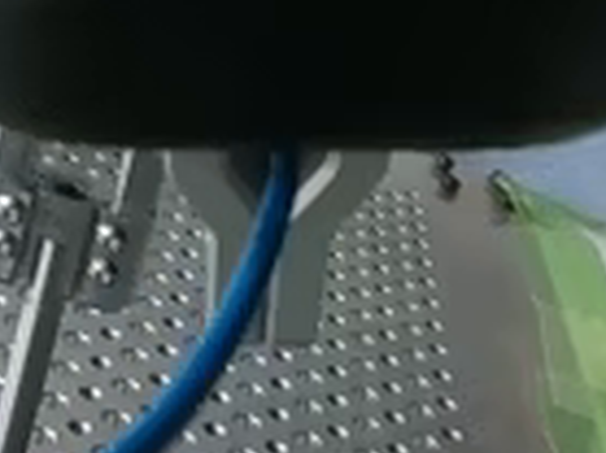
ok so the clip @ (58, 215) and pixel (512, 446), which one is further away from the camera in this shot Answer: pixel (512, 446)
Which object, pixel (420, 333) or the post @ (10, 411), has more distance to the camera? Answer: pixel (420, 333)
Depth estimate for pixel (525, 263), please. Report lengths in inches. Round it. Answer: 25 inches
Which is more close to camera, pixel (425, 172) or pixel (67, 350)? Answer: pixel (67, 350)
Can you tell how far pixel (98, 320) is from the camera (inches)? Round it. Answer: 18 inches
